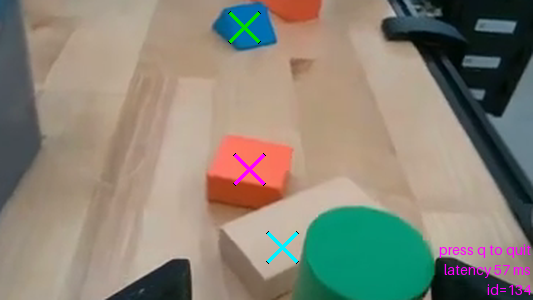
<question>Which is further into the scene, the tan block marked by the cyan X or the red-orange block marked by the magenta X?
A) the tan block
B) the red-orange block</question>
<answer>B) the red-orange block</answer>
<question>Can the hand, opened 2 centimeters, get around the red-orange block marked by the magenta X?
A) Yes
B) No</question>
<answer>B) No</answer>
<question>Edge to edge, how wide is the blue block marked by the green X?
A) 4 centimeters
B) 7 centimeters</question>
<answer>A) 4 centimeters</answer>
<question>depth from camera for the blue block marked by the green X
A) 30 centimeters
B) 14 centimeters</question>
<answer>A) 30 centimeters</answer>
